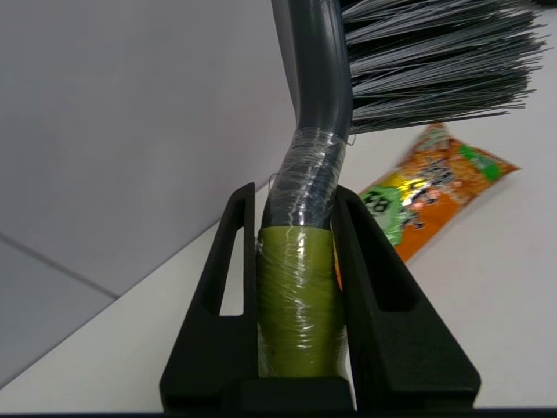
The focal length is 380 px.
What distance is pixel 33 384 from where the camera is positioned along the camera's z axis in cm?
43.9

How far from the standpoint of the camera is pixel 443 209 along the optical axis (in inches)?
14.70

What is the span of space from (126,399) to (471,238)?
15.90 inches

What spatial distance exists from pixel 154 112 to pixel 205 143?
70 mm

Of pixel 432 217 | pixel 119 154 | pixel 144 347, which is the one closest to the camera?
pixel 119 154

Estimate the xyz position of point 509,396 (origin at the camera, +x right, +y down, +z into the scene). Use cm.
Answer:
(18.8, 15.3, 30.6)

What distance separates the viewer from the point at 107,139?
302mm

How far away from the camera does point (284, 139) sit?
17.45 inches

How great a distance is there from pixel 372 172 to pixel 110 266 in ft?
1.062

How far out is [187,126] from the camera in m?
0.347

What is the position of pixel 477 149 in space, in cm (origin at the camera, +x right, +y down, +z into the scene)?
(21.0, -6.3, 39.9)

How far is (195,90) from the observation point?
32.6cm

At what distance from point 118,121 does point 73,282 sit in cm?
19.2

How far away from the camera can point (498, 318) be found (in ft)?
1.112

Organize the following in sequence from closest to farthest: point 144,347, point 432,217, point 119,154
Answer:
point 119,154, point 432,217, point 144,347

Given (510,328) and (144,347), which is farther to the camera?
(144,347)

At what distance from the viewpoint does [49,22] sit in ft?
0.749

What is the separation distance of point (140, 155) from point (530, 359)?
1.242ft

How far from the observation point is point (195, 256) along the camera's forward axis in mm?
470

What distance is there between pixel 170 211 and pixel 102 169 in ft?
0.329

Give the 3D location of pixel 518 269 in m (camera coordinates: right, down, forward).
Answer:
(0.227, 0.057, 0.356)

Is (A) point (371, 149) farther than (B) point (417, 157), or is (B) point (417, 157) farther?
(A) point (371, 149)

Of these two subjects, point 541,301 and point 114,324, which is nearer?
point 541,301
